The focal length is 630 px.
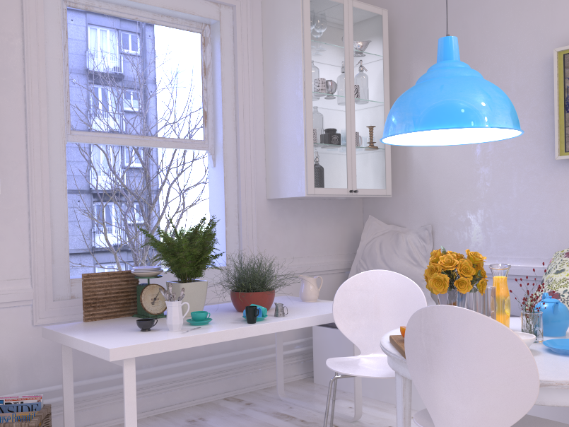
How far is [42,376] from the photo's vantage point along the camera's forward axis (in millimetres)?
3200

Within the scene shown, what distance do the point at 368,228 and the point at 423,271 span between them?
513mm

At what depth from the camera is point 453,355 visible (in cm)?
174

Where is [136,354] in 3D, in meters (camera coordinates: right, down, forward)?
(-0.58, 0.55, 2.44)

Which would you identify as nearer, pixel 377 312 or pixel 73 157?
pixel 377 312

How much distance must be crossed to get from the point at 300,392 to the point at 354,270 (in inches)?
39.6

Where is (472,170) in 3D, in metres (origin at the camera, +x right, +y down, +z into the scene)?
(1.22, -0.28, 4.07)

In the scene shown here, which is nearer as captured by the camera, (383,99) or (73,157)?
(383,99)

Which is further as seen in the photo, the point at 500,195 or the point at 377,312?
the point at 500,195

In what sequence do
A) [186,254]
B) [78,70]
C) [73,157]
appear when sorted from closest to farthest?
[186,254]
[78,70]
[73,157]

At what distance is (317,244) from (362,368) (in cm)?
182

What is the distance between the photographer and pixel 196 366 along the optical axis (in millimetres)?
3799

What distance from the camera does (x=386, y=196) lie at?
4.39m

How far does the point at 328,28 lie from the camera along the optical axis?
4045mm

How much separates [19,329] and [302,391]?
1.75 metres

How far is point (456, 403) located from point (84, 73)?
2.75m

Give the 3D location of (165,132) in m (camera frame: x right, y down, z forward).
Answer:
(-0.74, -0.50, 3.87)

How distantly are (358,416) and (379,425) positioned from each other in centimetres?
12

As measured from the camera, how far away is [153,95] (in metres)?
3.83

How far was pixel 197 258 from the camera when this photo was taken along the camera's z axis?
10.4ft

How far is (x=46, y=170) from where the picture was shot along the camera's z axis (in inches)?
128

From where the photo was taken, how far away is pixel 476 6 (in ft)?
13.3

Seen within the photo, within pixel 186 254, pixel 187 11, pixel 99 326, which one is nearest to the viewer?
pixel 99 326
